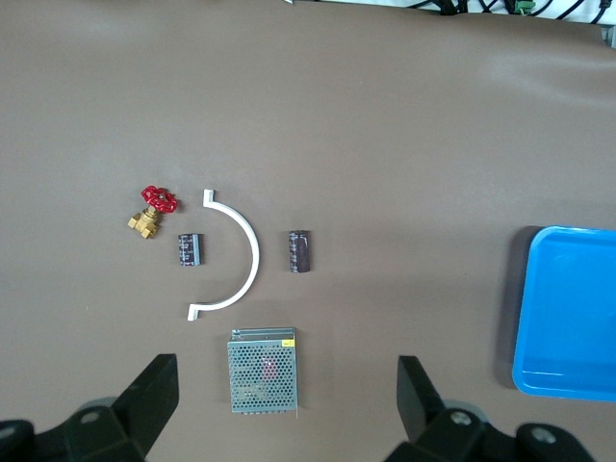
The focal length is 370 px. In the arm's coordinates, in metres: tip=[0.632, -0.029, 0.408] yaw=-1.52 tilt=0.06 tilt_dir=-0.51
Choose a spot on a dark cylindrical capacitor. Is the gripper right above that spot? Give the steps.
Dark cylindrical capacitor: pixel (301, 249)
Where the gripper would land: (296, 268)
Offset right in the image ≈ 0.008 m
Offset up in the image ≈ 0.027 m
Image right, in the arm's axes = (cos(yaw), sin(yaw)) = (cos(-1.52), sin(-1.52)) = (0.051, -0.999)
Image up, in the arm's axes = (-sin(yaw), cos(yaw)) = (0.999, 0.051)
Move = offset right × image right + offset up × image up = 0.008 × (0.051, -0.999) + 0.027 × (0.999, 0.051) = (0.027, -0.007) m
New position = tip + move = (0.632, -0.029) + (0.027, -0.007) = (0.659, -0.036) m
Length of the move = √(0.027² + (-0.007)²) = 0.028 m
Lined up (within 0.02 m)? 0.028 ≥ 0.02, so no
